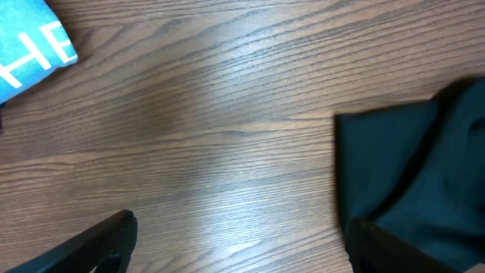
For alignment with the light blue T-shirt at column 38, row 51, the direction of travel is left.
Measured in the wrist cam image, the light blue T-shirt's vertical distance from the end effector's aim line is 0.05 m up.
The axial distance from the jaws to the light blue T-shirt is 0.13 m.
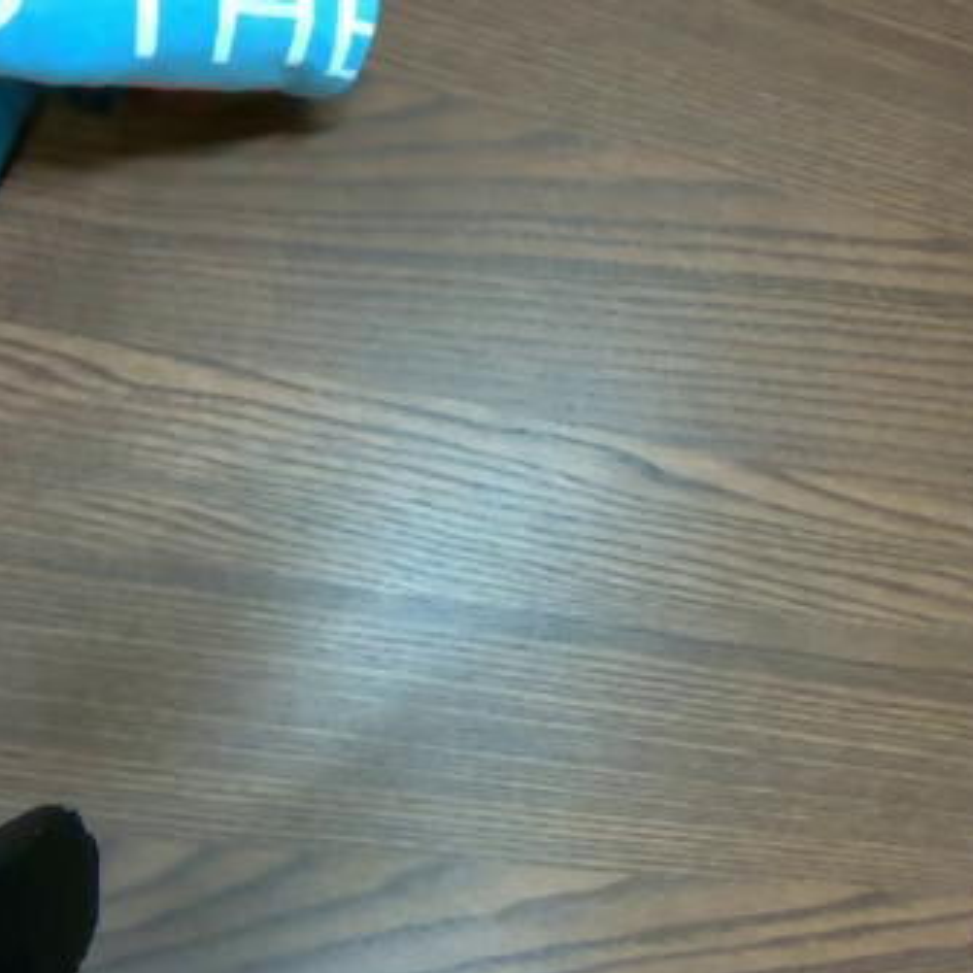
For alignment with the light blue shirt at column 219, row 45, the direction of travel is left.
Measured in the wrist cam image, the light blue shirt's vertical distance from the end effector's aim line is 0.08 m up.
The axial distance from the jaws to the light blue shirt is 0.24 m.
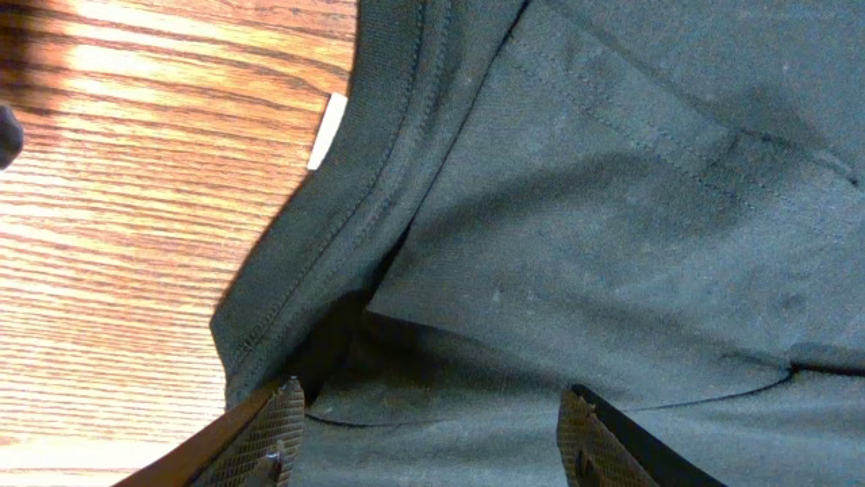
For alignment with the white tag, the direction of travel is left.
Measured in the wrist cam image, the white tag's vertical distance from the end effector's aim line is 0.05 m up.
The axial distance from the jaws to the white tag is 0.08 m.
